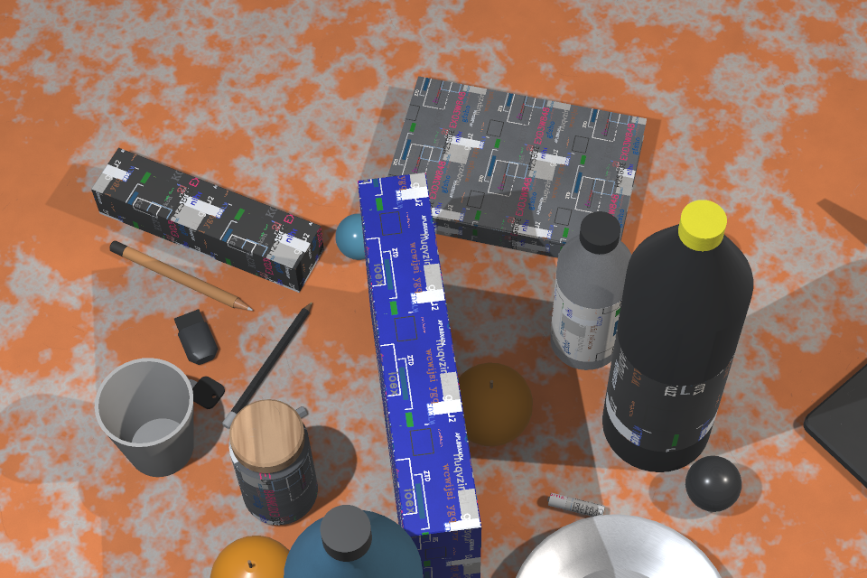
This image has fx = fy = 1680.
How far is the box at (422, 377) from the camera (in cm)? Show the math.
Physical size ≈ 5.3 cm
Endpoints: (380, 384), (456, 373)
Size in pixels = √((456 - 380)² + (384 - 373)²) = 77 px
Distance = focal length × physical size / size in pixels = 1680 × 5.3 / 77 = 115.6 cm
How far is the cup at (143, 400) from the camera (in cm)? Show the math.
Physical size ≈ 9.5 cm
Endpoints: (143, 359), (145, 474)
Size in pixels = √((145 - 143)² + (474 - 359)²) = 115 px
Distance = focal length × physical size / size in pixels = 1680 × 9.5 / 115 = 138.8 cm
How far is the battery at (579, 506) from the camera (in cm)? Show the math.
Physical size ≈ 4.5 cm
Endpoints: (547, 498), (603, 512)
Size in pixels = √((603 - 547)² + (512 - 498)²) = 58 px
Distance = focal length × physical size / size in pixels = 1680 × 4.5 / 58 = 130.3 cm
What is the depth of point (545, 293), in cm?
142.8
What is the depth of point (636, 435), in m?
1.30
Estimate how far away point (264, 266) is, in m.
1.42
